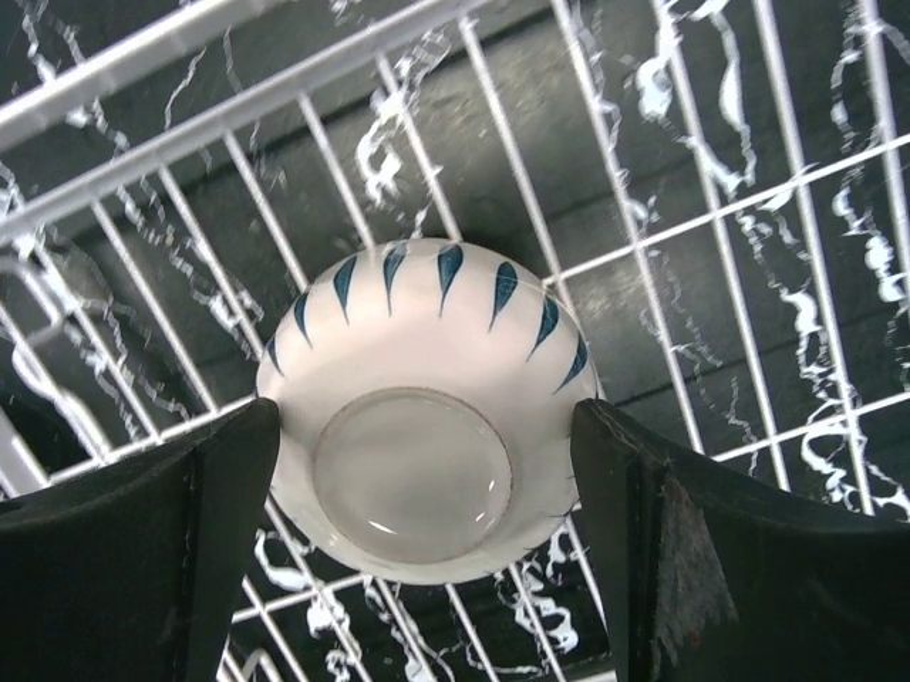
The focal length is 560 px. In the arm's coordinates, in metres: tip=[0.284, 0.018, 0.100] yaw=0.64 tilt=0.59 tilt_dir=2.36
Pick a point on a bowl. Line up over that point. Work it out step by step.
Bowl: pixel (424, 372)
Spot straight below the gripper: (425, 409)
Offset right in the image: about 0.001 m
Offset up in the image: about 0.014 m
Image right, in the arm's axes = (cos(yaw), sin(yaw)) = (cos(0.64), sin(0.64)) = (0.802, 0.597)
Image up, in the arm's axes = (-sin(yaw), cos(yaw)) = (-0.597, 0.802)
Move = offset right * image right + offset up * image up = 0.001 * (0.802, 0.597) + 0.014 * (-0.597, 0.802) = (-0.008, 0.012) m
Target = tip + move = (0.284, 0.018) + (-0.008, 0.012) = (0.276, 0.030) m
Length of the move = sqrt((-0.008)^2 + 0.012^2) = 0.014 m
Lined up already (within 0.02 m)? 0.014 < 0.02, so yes
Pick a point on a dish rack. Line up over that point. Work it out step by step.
Dish rack: pixel (71, 95)
Spot straight below the gripper: (425, 409)
Offset right in the image: about -0.072 m
Offset up in the image: about 0.076 m
Image right, in the arm's axes = (cos(yaw), sin(yaw)) = (cos(0.64), sin(0.64)) = (0.802, 0.597)
Image up, in the arm's axes = (-sin(yaw), cos(yaw)) = (-0.597, 0.802)
Move = offset right * image right + offset up * image up = -0.072 * (0.802, 0.597) + 0.076 * (-0.597, 0.802) = (-0.103, 0.018) m
Target = tip + move = (0.284, 0.018) + (-0.103, 0.018) = (0.181, 0.036) m
Length of the move = sqrt((-0.103)^2 + 0.018^2) = 0.105 m
Lined up already (within 0.02 m)? 0.105 >= 0.02, so no
